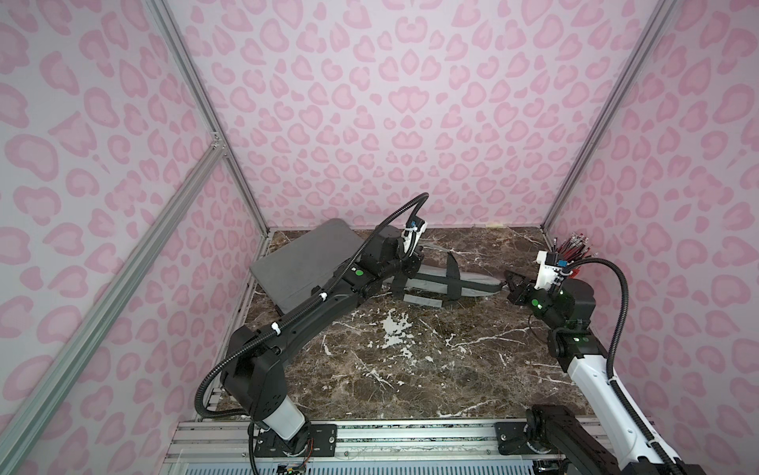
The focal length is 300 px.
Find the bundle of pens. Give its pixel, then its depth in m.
(573, 244), 0.933 m
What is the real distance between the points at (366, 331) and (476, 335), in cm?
34.9
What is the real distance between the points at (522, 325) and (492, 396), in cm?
25.0
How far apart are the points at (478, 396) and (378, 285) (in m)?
0.479
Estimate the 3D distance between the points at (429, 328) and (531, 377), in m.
0.318
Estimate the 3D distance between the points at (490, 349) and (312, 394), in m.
0.542
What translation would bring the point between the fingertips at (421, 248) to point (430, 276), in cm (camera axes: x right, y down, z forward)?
2.4, 7.6, 0.6
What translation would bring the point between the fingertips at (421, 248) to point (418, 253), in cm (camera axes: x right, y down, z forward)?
-1.8, 1.3, -9.4
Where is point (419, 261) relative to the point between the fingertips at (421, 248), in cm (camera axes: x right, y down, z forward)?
-1.7, 3.3, -10.5
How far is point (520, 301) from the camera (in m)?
0.701
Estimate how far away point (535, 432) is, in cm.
67.6
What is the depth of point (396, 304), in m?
1.007
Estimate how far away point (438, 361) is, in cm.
88.4
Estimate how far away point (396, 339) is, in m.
0.931
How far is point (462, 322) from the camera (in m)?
0.962
